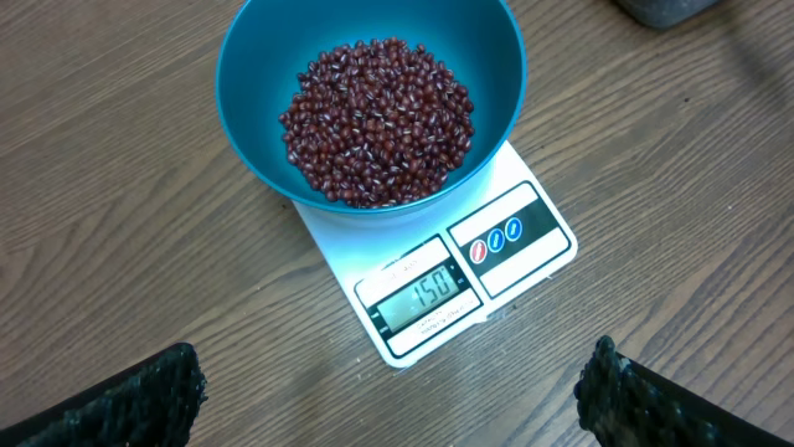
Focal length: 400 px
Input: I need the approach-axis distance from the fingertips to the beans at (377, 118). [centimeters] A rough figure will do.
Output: Roughly 19cm
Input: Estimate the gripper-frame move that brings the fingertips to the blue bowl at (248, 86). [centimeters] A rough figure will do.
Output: 9cm left, 4cm up, 18cm forward
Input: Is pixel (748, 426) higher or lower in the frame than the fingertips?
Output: Lower
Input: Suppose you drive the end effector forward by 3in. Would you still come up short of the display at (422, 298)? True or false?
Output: True
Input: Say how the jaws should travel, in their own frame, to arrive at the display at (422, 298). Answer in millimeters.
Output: 16mm right, 88mm down, 146mm forward
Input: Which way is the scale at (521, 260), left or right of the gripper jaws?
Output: Right
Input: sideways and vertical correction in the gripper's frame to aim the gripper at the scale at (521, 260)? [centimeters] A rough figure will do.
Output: 8cm right, 7cm down
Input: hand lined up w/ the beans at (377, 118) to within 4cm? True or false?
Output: True
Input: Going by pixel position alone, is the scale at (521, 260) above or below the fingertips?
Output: Above
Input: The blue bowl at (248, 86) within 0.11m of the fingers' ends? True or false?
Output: False
